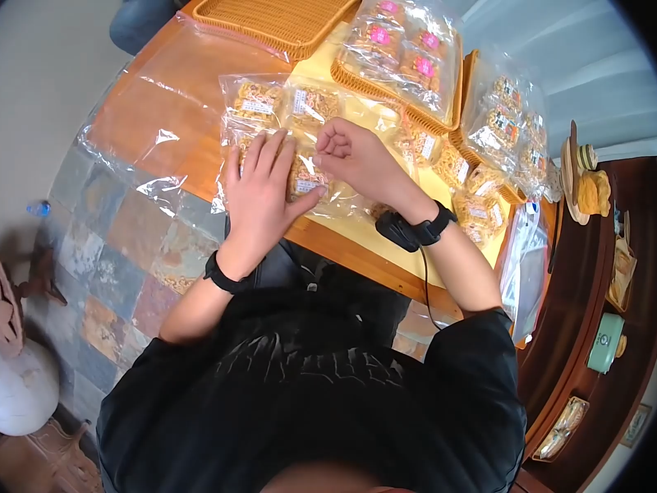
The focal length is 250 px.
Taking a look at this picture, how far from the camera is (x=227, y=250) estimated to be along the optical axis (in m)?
0.308

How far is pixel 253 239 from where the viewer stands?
11.92 inches

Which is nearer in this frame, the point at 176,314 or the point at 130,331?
the point at 176,314

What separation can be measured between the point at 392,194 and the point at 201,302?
288 mm

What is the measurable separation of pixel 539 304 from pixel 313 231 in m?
0.696

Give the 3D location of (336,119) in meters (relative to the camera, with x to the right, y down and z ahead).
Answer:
(0.012, -0.156, 0.286)

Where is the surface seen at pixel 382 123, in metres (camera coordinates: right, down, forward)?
(0.095, -0.206, 0.385)

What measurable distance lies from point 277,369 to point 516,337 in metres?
0.622

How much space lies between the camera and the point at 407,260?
41.7cm

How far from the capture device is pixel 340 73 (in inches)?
13.41

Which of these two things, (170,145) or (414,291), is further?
(414,291)

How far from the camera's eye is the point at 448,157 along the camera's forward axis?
405 mm

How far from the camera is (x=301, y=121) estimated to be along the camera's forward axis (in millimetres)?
345

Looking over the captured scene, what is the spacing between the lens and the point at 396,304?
0.593 m

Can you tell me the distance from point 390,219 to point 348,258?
9.5 cm

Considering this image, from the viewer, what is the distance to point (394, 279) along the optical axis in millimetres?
411

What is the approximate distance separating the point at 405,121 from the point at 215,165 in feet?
1.021

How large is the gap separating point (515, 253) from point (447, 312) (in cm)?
25.0

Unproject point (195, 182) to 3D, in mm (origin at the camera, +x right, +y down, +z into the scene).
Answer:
(-193, -94, 326)

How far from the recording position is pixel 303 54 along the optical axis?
1.098ft

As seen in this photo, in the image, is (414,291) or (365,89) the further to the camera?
(414,291)
